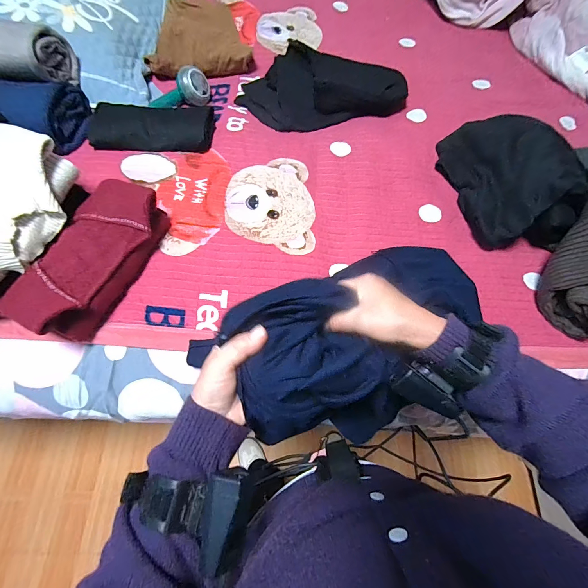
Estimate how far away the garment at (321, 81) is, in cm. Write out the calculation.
Edge pixels: (235, 102), (408, 89)
Physical size ≈ 40.4 cm
Size in the image = √((408 − 235)² + (102 − 89)²) = 173 px
Focal length ≈ 300 px
Depth = focal length × physical size ÷ size in the image = 300 × 40.4 ÷ 173 = 70.1 cm
